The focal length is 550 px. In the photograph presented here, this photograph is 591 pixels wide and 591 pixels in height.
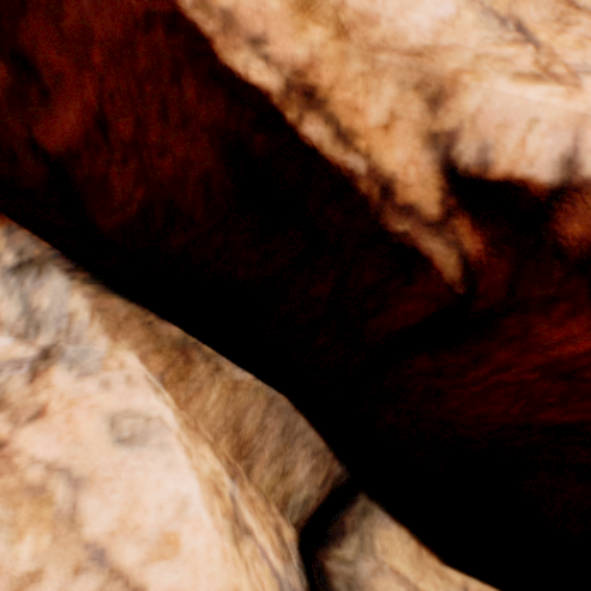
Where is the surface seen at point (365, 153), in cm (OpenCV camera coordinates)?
(47, -94, 387)

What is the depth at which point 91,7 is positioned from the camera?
11.5 feet

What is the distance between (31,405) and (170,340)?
110 cm

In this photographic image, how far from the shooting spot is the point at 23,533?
2.80m

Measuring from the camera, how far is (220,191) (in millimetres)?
3921

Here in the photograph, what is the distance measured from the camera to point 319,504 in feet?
14.5

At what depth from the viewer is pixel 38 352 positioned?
3.79 m

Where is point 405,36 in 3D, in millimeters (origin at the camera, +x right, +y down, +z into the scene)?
(759, -1773, 4067)

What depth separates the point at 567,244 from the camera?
12.2ft

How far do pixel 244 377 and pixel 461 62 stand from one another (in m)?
2.74

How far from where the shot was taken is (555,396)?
4.31m

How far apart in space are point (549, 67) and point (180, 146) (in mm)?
2627

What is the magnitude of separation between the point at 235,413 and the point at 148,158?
6.46 feet

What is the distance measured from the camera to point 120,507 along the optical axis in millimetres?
2992

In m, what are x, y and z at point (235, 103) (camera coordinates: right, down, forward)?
(-0.38, -1.18, 3.58)

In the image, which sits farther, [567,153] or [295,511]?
[295,511]

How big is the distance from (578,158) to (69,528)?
3.85m

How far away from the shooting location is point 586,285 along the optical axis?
3.74 metres

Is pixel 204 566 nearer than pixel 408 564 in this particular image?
Yes

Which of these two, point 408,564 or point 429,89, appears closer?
point 429,89

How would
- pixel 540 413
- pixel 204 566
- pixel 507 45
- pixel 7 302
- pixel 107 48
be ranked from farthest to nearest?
pixel 540 413 → pixel 507 45 → pixel 7 302 → pixel 107 48 → pixel 204 566

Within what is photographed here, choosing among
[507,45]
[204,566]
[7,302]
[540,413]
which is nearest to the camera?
[204,566]

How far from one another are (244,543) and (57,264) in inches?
94.8
